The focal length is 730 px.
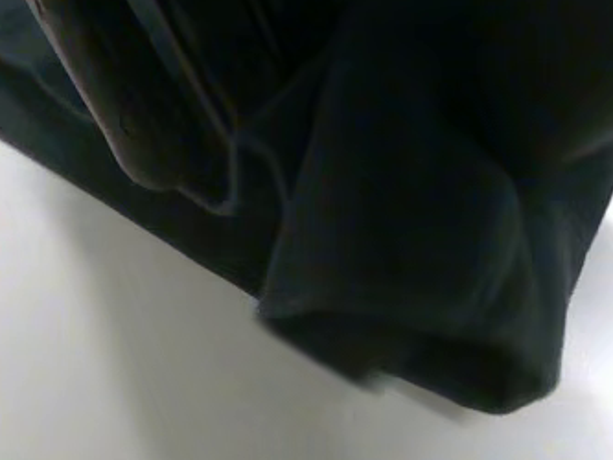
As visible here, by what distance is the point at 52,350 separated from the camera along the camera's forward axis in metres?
0.287

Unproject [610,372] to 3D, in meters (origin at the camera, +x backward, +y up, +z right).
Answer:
(-0.273, -0.055, 0.116)

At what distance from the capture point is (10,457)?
269mm

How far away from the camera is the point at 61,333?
0.290 metres

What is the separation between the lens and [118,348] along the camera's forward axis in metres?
0.286

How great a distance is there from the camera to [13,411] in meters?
0.277

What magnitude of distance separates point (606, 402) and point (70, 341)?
20.5 centimetres

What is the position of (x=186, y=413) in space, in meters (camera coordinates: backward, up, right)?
(-0.273, -0.067, -0.043)

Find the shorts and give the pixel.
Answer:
(448, 264)

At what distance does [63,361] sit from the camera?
284mm

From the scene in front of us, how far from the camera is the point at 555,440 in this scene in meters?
0.261

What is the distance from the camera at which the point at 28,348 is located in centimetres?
28.7
